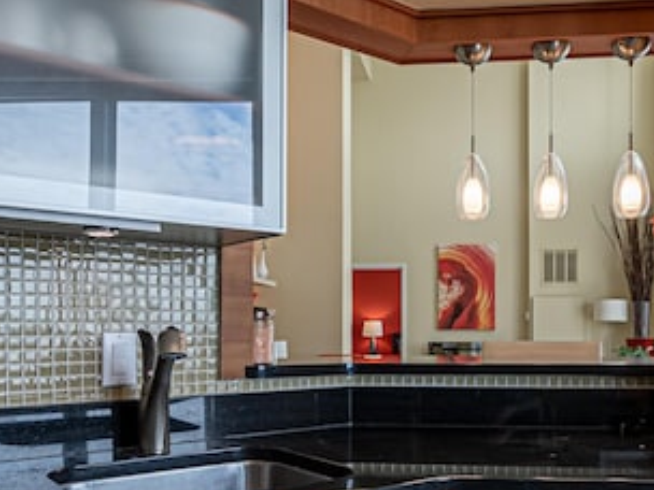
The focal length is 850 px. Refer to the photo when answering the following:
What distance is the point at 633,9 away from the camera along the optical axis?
7.77 ft

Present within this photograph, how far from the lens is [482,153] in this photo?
7.87 m

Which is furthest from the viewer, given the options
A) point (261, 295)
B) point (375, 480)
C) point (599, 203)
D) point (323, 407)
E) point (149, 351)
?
point (599, 203)

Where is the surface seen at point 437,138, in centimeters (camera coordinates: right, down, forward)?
(103, -98, 802)

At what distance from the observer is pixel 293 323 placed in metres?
4.98

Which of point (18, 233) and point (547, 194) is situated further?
point (547, 194)

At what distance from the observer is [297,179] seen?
201 inches

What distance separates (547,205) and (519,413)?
61.5 inches

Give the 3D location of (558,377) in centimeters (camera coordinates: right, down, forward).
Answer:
(60, 34, 217)

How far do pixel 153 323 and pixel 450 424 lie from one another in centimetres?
80

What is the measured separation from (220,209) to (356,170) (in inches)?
263

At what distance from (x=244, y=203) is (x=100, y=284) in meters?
0.41

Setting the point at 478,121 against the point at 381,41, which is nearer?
the point at 381,41

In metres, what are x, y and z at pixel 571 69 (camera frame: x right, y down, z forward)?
(2.16, -1.54, 7.67)

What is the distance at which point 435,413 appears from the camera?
217 cm

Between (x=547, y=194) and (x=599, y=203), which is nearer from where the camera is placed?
(x=547, y=194)

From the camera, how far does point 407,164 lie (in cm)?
807

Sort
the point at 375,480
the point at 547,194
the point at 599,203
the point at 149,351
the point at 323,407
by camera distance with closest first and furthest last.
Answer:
the point at 375,480 → the point at 149,351 → the point at 323,407 → the point at 547,194 → the point at 599,203

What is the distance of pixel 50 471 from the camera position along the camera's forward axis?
4.97ft

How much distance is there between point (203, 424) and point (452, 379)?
0.67 metres

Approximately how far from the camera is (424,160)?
8026 millimetres

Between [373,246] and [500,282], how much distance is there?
4.07 ft

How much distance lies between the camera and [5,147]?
4.40 ft
